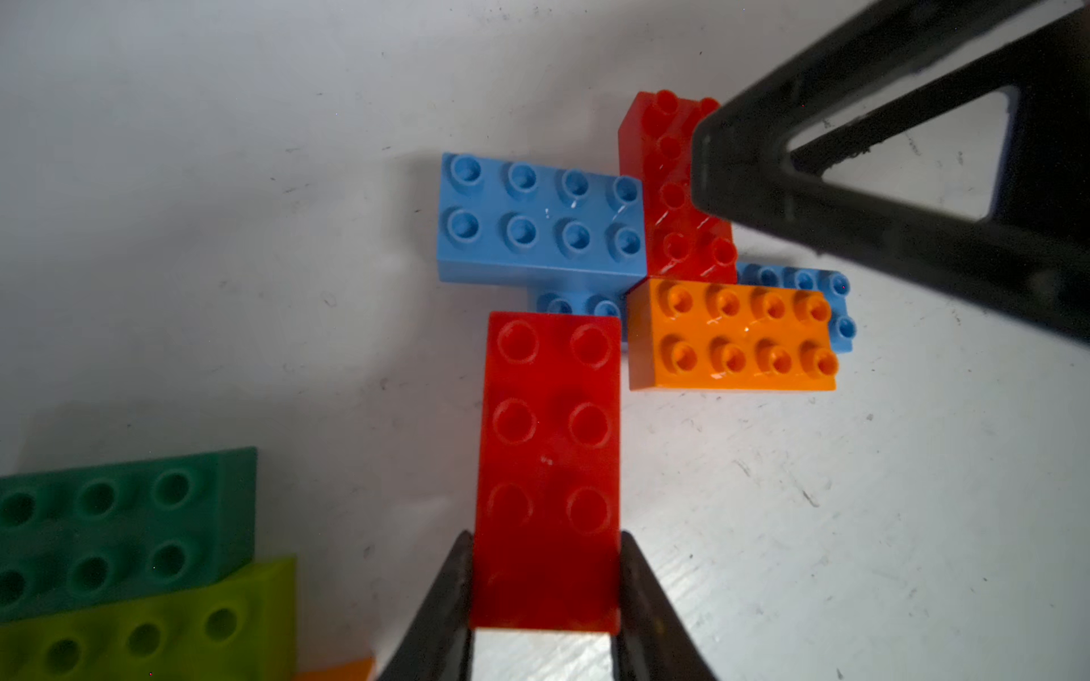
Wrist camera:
What gripper opening do I need for the red oblong studded plastic brick seen at (546, 542)? Use cm. No need to be exact. Reply in plain English.
=> To fit around the red oblong studded plastic brick seen at (546, 542), the fingers should spread 3 cm.
Compare the depth of the red oblong studded plastic brick seen at (546, 542) and the orange brick seen at (713, 336); which is closer to the camera? Reply in plain English.
=> Of the red oblong studded plastic brick seen at (546, 542) and the orange brick seen at (713, 336), the shallower in depth is the red oblong studded plastic brick.
How far does the dark green brick seen at (111, 533) lie from the point of view of this shot? Use cm. No need to be exact. Reply in plain English.
=> The distance from the camera to the dark green brick seen at (111, 533) comes out to 10 cm.
